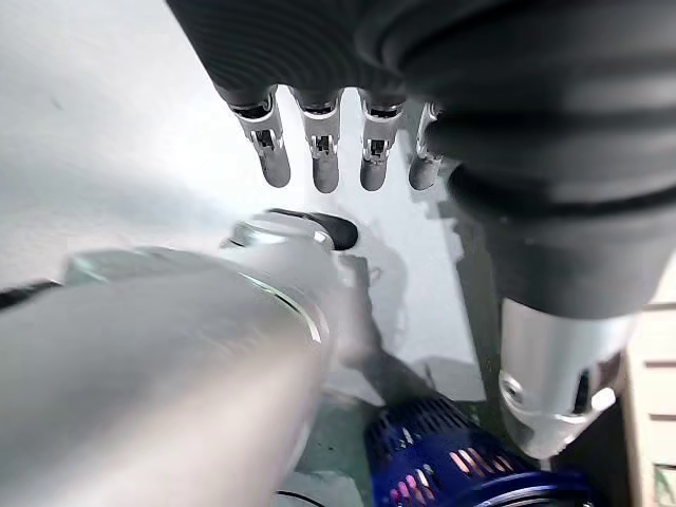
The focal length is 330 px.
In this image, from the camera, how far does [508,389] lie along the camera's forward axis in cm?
9.1

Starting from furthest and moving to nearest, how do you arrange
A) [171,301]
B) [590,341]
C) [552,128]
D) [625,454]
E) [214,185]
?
[214,185], [625,454], [171,301], [590,341], [552,128]

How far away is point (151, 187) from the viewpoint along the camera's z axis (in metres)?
0.631

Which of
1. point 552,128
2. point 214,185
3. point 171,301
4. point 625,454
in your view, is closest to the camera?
point 552,128

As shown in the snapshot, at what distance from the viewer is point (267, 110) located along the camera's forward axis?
0.433 ft

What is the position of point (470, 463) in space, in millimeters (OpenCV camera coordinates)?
(181, 271, 477)

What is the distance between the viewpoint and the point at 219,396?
0.083 metres

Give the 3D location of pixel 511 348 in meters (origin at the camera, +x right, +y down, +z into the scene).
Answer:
(0.041, 0.018, 0.081)

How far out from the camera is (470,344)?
74.3 cm

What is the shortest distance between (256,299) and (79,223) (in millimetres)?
696

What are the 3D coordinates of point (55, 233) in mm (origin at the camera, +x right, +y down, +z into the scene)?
(-546, -78, 622)

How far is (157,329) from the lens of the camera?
8.7 cm

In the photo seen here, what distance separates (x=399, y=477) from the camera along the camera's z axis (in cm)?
51.7

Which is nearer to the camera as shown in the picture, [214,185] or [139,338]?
[139,338]

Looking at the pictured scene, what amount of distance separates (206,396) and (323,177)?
0.422ft

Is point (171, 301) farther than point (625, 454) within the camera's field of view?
No

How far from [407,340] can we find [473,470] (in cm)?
29.4

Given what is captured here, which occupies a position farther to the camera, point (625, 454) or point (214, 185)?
point (214, 185)

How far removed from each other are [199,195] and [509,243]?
2.218 ft

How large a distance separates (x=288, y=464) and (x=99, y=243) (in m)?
0.696

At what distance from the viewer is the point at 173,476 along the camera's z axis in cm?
6.9

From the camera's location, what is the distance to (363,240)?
2.251ft

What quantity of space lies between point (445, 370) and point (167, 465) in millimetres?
745
